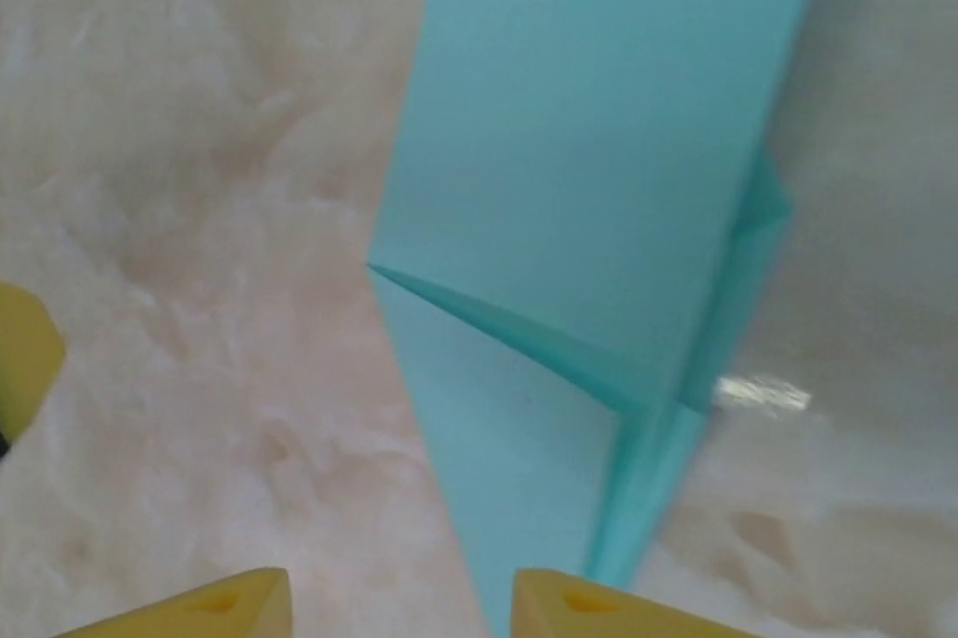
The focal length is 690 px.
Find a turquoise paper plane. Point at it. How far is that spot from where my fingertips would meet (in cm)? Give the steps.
Where the fingertips would meet: pixel (403, 600), depth ~ 9.3 cm
Turquoise paper plane: pixel (583, 215), depth ~ 15.9 cm
Ahead = object depth - fingertip depth = 15.9 - 9.3 = 6.6 cm
Right of the fingertips ~ 4.2 cm
Down from the fingertips ~ -6.4 cm
Straight-line distance = sqrt(ahead**2 + right**2 + down**2) = sqrt(6.6**2 + 4.2**2 + (-6.4)**2) = 10.1 cm
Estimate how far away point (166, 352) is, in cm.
23.6
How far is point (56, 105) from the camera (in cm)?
27.6
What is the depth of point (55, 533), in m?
0.269
